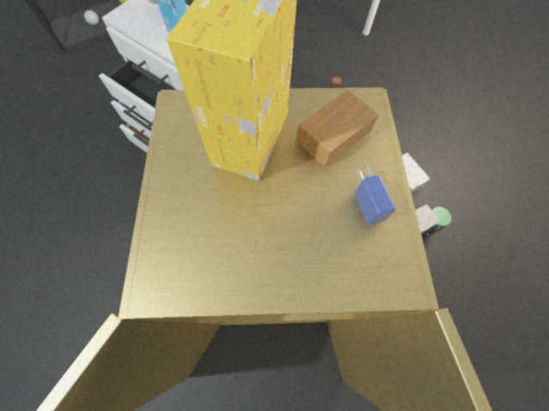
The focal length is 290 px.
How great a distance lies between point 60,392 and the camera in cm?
26.7

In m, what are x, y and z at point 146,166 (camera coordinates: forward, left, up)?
(0.364, 0.163, 0.050)

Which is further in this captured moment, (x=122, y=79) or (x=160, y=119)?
(x=122, y=79)

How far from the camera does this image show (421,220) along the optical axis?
793 mm

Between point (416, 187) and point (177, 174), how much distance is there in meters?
0.90

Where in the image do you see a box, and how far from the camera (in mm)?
(236, 76), 215 mm

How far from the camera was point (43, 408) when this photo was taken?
10.33 inches

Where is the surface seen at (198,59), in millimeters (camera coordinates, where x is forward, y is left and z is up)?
(213, 56, 109)

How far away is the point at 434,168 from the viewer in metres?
1.10

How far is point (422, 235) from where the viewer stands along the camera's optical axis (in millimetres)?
977

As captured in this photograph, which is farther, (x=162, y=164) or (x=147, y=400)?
(x=147, y=400)

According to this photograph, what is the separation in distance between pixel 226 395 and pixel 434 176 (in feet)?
3.35

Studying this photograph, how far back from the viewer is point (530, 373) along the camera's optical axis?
0.83 m

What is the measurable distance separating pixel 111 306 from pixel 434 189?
46.29 inches

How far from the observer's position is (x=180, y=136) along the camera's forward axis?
0.38 metres

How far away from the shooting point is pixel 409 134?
1.17 metres

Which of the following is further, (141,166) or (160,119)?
(141,166)

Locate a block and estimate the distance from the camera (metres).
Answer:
[335, 128], 0.351 metres

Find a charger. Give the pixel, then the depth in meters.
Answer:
(373, 198), 0.309 meters

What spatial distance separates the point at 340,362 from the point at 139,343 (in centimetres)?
62.6
